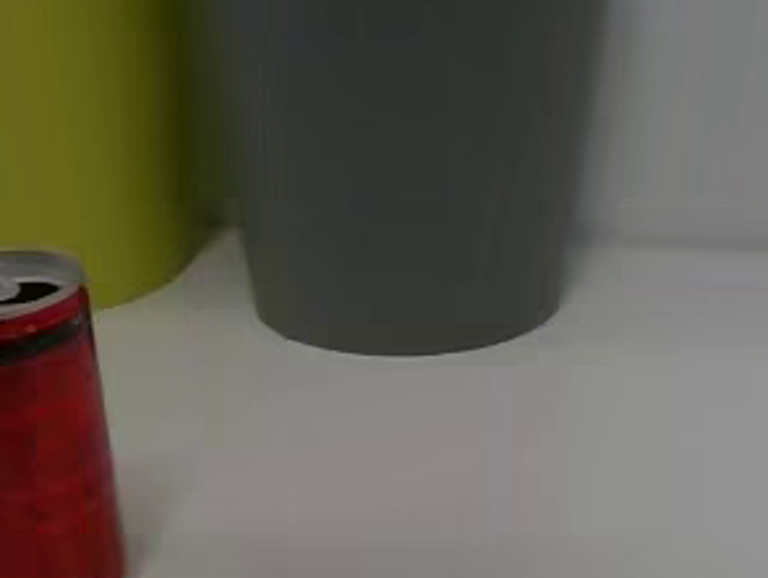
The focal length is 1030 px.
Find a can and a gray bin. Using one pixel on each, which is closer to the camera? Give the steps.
Can: at (9, 393), depth ≈ 26.9 cm
Gray bin: at (403, 37), depth ≈ 39.5 cm
Comparison: 26.9 < 39.5
Closer to the camera: can
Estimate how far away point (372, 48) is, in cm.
40.0
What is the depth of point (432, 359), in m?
0.46
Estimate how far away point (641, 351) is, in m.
0.45
